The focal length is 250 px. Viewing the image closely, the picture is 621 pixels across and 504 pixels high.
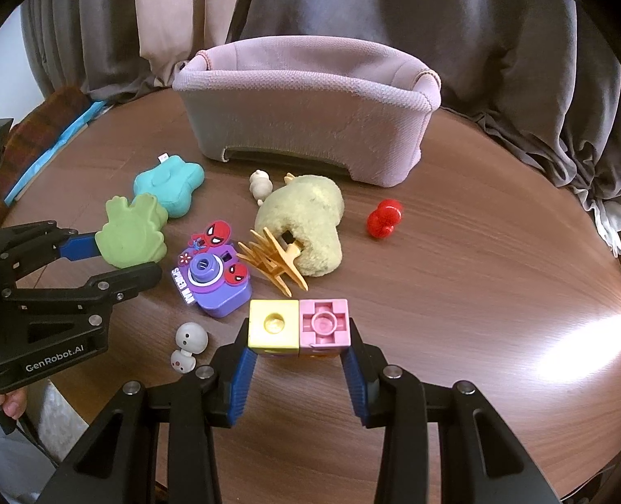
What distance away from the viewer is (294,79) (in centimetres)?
14.2

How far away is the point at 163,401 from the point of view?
6.0 centimetres

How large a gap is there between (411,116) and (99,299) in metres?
0.220

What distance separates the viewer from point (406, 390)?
0.065 m

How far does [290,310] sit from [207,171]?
204mm

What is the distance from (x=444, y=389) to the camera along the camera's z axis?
0.069 metres

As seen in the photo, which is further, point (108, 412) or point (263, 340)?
point (263, 340)

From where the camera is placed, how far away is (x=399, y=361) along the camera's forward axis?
14.1 centimetres

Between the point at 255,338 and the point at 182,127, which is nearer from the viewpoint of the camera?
the point at 255,338

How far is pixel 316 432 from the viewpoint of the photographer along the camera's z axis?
116mm

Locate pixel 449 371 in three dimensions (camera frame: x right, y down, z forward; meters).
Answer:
(0.093, 0.078, 0.135)

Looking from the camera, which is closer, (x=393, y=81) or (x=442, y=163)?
(x=393, y=81)

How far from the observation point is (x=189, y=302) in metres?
0.139

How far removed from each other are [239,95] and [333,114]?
73 mm

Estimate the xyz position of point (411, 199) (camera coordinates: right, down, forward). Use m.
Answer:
(0.097, -0.050, 0.223)

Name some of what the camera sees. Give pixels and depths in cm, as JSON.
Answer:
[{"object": "fabric basket", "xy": [310, 110], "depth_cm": 16.5}]

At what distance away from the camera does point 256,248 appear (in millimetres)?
141

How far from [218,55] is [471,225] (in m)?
0.314
